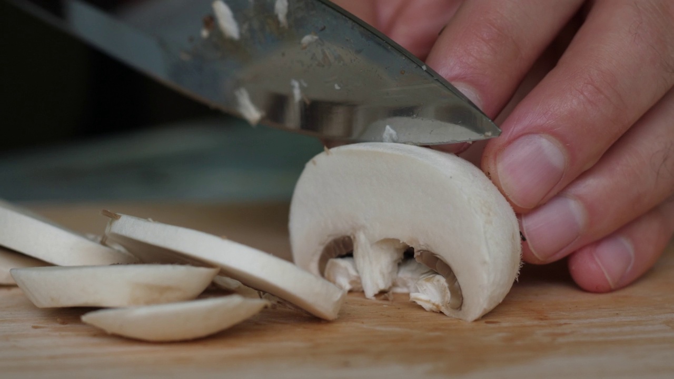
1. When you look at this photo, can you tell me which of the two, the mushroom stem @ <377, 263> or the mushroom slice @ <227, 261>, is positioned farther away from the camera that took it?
the mushroom stem
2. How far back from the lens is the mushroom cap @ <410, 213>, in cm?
16.2 cm
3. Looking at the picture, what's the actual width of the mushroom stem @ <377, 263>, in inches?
0.3 in
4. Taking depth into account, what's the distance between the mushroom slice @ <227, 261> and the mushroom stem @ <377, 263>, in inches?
1.5 in
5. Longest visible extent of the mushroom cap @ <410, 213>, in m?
0.040 m
